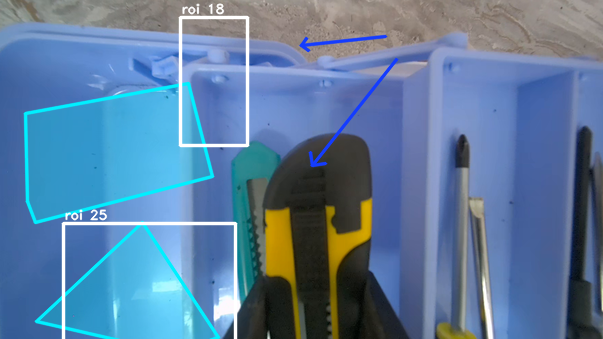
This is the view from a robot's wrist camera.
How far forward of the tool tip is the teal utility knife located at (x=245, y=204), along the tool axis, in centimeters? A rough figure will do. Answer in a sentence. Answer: I'd say 2 cm.
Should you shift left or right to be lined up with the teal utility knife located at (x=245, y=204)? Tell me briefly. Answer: From what I can see, left.
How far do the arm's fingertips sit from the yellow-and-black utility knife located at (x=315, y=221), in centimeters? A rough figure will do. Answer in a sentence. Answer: I'd put it at 4 cm.
